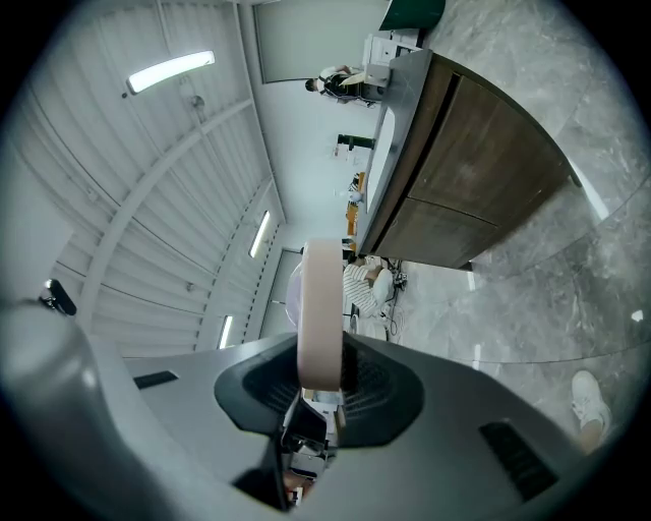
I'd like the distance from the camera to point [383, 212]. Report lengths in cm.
roughly 51.6 cm
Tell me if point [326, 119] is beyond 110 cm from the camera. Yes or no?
yes
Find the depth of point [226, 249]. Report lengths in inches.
roughly 108.3 in
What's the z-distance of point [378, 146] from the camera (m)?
roughly 0.587 m
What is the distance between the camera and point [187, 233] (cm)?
roughly 174.8 cm
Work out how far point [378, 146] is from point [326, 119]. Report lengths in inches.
roughly 112.3 in
